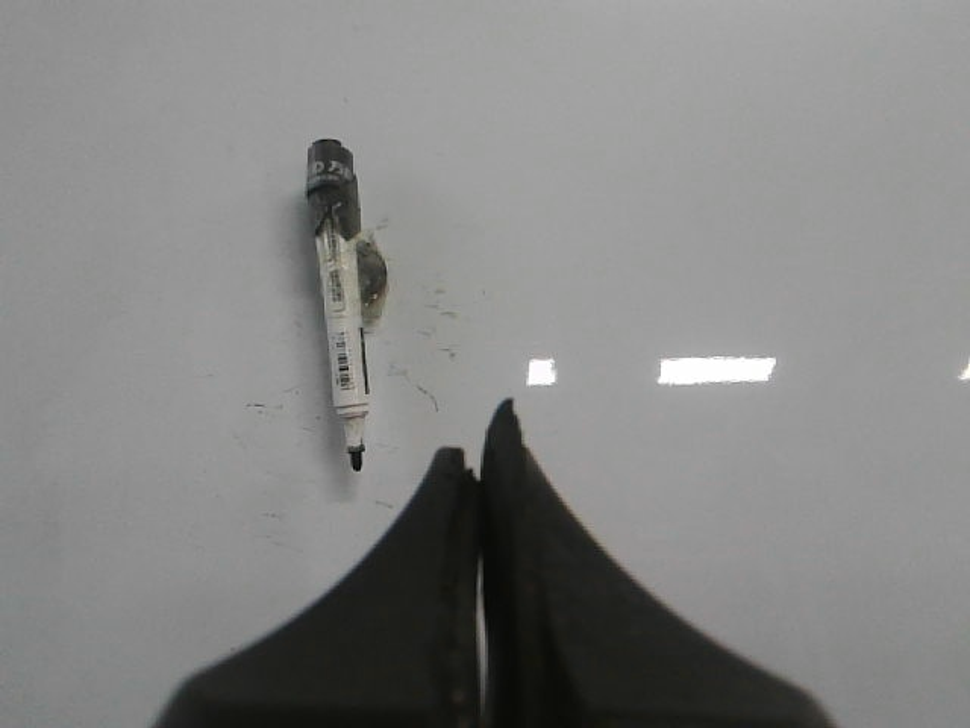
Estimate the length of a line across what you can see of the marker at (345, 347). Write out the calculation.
Physical size ≈ 13.7 cm
Endpoints: (327, 139), (357, 470)
Size in pixels = sqrt((357 - 327)^2 + (470 - 139)^2) = 332 px
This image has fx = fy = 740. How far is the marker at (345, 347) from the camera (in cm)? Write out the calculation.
Depth = focal length * physical size / size in pixels = 740 * 13.7 / 332 = 30.5 cm
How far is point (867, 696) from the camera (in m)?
0.32
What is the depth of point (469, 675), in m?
0.07
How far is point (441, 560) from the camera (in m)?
0.09
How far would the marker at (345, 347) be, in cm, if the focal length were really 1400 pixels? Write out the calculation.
Depth = focal length * physical size / size in pixels = 1400 * 13.7 / 332 = 57.8 cm
